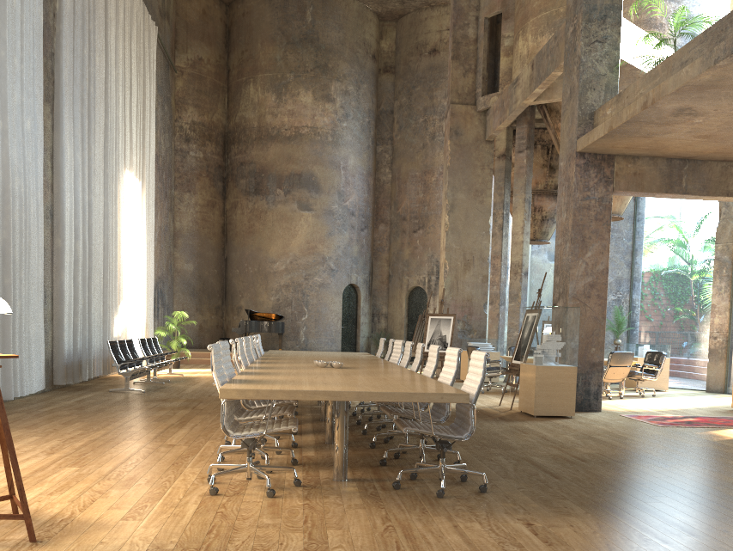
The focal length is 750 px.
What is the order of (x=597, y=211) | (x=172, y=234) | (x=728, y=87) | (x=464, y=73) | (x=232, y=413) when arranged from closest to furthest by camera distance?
(x=232, y=413)
(x=728, y=87)
(x=597, y=211)
(x=464, y=73)
(x=172, y=234)

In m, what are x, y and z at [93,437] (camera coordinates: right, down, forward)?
(-2.70, 1.60, 7.41)

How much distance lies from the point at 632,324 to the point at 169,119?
739 inches

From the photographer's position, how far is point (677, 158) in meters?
11.6

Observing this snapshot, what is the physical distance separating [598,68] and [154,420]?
26.4ft

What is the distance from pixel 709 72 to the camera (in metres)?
7.92

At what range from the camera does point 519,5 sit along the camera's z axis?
16.4 meters

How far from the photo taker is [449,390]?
5015 millimetres

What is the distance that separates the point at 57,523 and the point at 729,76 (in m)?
7.52

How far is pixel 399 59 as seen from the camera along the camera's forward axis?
87.9ft

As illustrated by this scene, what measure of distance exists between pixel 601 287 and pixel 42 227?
843cm

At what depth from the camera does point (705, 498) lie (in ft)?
17.2

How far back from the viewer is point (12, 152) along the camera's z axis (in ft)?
34.5

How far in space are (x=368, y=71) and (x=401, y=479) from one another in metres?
22.3

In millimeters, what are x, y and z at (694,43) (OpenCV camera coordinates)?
(3615, -2519, 8636)

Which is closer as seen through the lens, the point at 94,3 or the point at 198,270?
the point at 94,3

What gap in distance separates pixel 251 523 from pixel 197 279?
21.1 metres

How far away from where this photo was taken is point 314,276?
80.2 ft

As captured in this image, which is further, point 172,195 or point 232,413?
point 172,195

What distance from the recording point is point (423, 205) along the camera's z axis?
25.4 metres

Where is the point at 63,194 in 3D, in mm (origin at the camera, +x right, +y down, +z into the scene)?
(-4878, -1262, 12710)

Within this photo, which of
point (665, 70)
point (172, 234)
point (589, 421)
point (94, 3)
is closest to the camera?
point (665, 70)

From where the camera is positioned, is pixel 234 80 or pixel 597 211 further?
pixel 234 80
